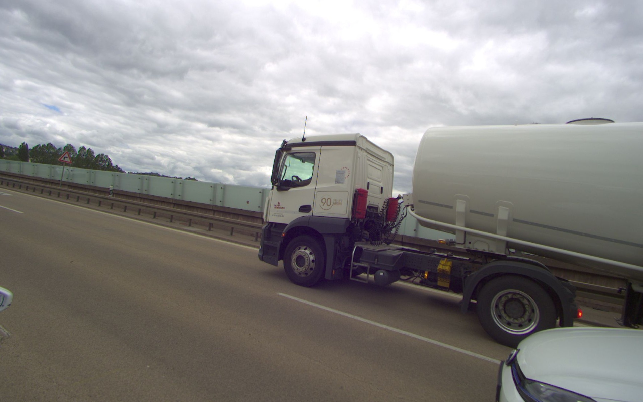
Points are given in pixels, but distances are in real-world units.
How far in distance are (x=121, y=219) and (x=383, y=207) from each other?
13052mm

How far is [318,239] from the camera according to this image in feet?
22.6

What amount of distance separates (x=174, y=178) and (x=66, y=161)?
10.6 m

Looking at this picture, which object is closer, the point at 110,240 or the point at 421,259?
the point at 421,259

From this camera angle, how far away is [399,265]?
225 inches

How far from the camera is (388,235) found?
7.46 metres

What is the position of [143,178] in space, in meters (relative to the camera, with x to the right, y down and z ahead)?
(-10.00, -1.69, 18.37)

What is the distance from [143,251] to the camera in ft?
26.0

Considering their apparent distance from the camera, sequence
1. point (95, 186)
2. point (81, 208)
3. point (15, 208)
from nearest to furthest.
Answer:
point (15, 208)
point (81, 208)
point (95, 186)

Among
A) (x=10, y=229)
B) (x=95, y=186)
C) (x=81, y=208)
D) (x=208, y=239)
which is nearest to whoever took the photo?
(x=10, y=229)

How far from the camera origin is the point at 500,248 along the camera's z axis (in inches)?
219

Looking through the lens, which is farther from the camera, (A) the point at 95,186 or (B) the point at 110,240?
(A) the point at 95,186

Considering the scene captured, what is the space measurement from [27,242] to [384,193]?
7.84 m

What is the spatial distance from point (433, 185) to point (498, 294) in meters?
1.98

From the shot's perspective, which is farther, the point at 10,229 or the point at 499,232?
the point at 10,229

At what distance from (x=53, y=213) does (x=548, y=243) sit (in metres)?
16.7

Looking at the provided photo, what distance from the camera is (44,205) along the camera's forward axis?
16.3 m

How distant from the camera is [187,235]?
12081mm

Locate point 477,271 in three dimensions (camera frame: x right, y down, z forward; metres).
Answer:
(2.58, 1.00, 5.54)

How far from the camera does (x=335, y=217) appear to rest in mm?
6309

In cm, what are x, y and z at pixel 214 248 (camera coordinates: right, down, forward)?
(-326, 111, 997)

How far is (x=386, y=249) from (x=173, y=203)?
13657 millimetres

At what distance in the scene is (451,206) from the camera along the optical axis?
5551 millimetres
